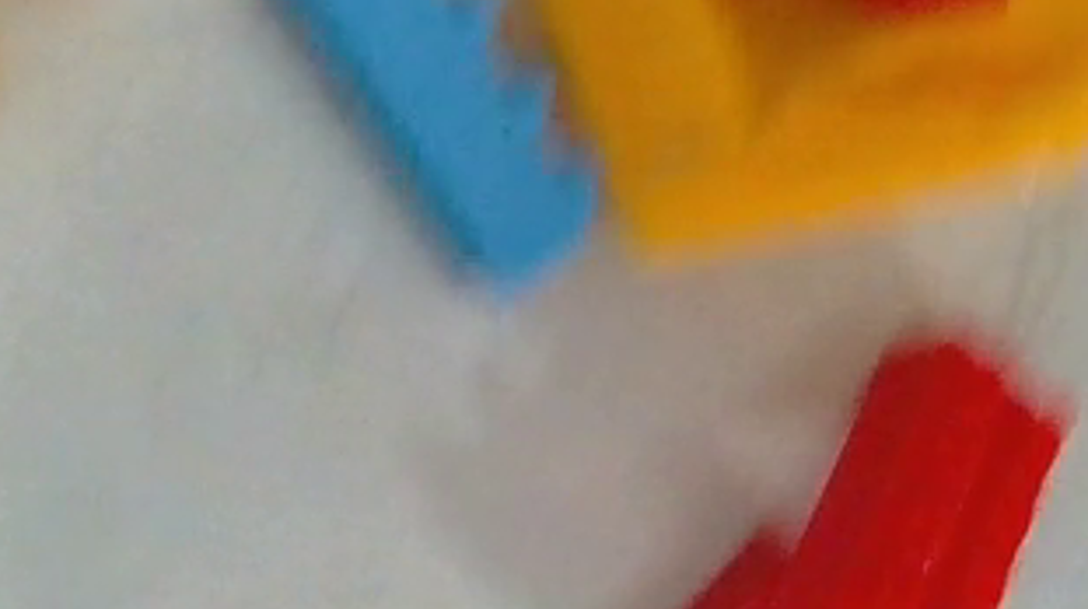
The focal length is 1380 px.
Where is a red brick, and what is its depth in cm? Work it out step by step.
Position in the image: (848, 575)
Edge pixels: (824, 489), (1011, 567)
Size in pixels = √((1011 − 824)² + (567 − 489)²) = 203 px
Real size ≈ 3.6 cm
Distance = focal length × real size / size in pixels = 1380 × 3.6 / 203 = 24.5 cm
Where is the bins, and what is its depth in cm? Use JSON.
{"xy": [662, 85], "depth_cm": 21.0}
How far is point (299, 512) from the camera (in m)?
0.25
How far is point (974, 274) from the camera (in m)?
0.27
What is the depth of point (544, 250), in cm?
21.8
